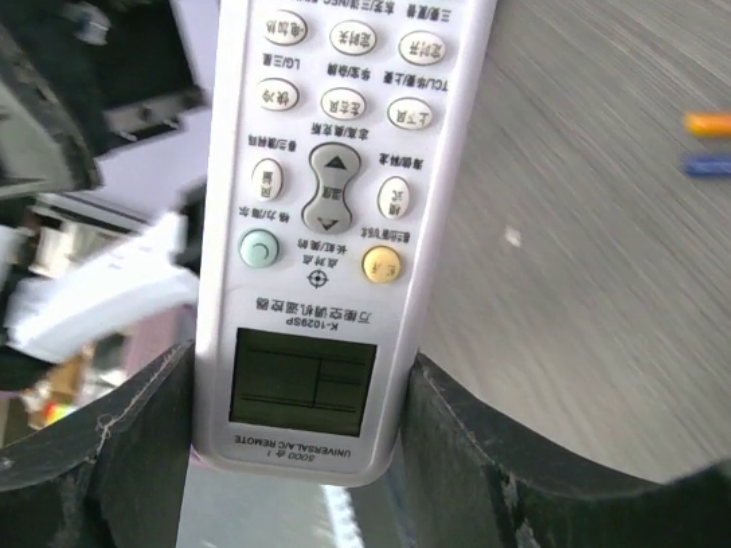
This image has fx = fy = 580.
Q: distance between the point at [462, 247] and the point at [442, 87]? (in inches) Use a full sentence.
In the real scene, the point at [462, 247] and the point at [442, 87] are separated by 12.2 inches, point to point.
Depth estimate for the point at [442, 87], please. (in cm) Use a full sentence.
The point at [442, 87] has a depth from the camera of 11.2 centimetres.
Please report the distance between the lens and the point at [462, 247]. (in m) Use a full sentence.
The point at [462, 247] has a depth from the camera of 0.417 metres.
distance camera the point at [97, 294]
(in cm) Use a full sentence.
From where the picture was taken, the point at [97, 294] is about 44.0 centimetres away.
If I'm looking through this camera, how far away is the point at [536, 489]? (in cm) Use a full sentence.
Relative to the camera, the point at [536, 489] sits at a depth of 6.3 centimetres.
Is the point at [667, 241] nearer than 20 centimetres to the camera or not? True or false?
false
